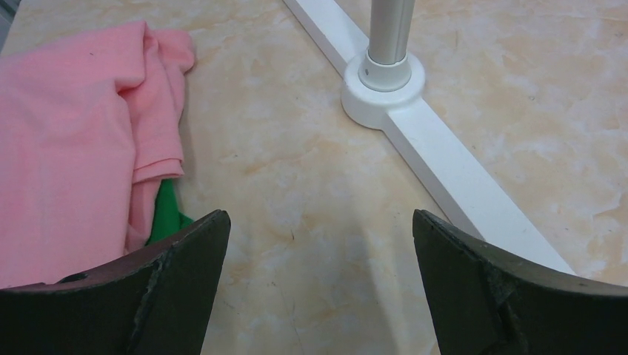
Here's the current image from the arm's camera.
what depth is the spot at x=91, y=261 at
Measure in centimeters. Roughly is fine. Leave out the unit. 16
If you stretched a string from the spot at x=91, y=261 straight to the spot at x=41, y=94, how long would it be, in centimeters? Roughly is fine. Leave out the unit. 14
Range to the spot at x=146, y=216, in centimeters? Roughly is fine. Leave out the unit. 19
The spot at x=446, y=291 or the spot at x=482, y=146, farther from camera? spot at x=482, y=146
